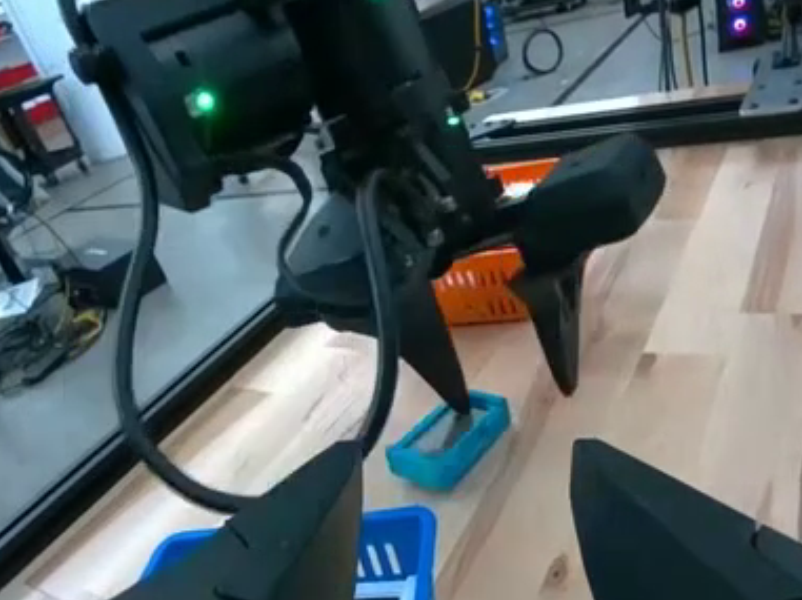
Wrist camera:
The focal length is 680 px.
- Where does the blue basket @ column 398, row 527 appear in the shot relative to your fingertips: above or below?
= Below
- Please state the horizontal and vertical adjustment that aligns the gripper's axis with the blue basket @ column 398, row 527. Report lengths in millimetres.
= left: 14; down: 90
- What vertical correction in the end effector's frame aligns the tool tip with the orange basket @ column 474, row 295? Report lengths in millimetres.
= down: 64
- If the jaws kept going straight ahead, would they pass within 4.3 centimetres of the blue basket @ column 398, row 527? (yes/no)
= No
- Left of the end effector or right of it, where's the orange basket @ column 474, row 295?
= right
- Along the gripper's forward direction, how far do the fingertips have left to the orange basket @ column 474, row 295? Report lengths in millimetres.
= 326
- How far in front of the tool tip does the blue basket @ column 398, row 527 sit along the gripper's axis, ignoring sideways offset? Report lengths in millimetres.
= 112
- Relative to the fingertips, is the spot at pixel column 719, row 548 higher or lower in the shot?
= Lower
